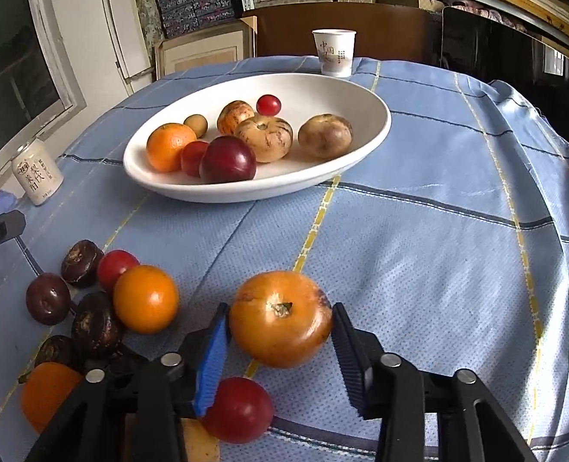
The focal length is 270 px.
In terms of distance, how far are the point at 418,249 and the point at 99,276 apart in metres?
0.204

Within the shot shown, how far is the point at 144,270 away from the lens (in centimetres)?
12.5

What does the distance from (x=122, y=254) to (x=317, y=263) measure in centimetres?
12.3

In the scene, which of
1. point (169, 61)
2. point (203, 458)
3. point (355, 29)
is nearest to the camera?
point (203, 458)

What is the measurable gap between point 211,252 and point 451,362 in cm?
15.8

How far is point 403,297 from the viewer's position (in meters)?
0.134

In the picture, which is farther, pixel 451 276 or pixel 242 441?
pixel 451 276

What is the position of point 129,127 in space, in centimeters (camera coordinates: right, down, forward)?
(-25.7, -17.6, 36.5)

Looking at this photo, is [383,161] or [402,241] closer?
[402,241]

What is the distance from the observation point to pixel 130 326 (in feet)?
0.390

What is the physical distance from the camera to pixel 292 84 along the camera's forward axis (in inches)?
12.21

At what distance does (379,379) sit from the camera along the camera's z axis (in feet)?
0.227

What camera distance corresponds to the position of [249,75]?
459 mm

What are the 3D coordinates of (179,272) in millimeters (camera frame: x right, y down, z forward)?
(-68, 26, 162)

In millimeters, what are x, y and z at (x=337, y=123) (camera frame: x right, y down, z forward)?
(40, -83, 190)

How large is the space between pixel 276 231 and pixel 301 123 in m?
0.155

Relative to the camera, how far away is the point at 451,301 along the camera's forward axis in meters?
0.126

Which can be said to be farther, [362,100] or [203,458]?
[362,100]

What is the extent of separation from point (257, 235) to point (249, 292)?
70 millimetres

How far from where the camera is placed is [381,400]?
0.201ft

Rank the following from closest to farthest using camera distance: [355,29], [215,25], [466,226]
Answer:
[466,226]
[355,29]
[215,25]

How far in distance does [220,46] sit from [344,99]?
1212 mm

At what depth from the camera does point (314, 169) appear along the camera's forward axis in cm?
15.3
